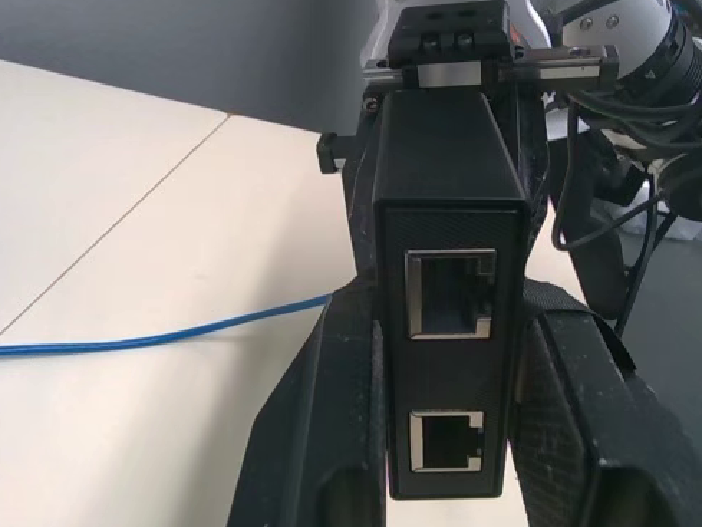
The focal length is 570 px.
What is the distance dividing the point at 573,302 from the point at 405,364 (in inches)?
1.04

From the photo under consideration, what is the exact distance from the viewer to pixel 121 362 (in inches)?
12.64

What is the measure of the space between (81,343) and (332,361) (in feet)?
0.953

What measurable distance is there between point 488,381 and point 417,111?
5.6 cm

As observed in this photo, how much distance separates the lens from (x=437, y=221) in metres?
0.075

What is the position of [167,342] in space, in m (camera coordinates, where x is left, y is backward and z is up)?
(0.106, -0.337, -0.045)

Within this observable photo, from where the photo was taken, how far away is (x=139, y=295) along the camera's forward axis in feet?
1.203

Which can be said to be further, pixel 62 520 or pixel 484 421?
pixel 62 520

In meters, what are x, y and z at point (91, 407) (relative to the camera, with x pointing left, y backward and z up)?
(0.130, -0.295, -0.072)

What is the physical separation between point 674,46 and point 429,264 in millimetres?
253

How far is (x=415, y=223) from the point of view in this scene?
0.075 meters

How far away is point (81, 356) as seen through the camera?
0.321 meters

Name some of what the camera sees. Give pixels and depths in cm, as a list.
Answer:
- box [450,283]: 7.7 cm
- table [122,434]: 28.4 cm

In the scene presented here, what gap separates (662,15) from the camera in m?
0.245

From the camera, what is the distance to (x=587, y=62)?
0.141 meters

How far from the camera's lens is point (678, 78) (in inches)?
10.49

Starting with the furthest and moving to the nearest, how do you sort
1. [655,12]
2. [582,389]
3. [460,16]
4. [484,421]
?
[655,12] > [460,16] > [484,421] > [582,389]

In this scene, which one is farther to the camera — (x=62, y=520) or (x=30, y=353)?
(x=30, y=353)
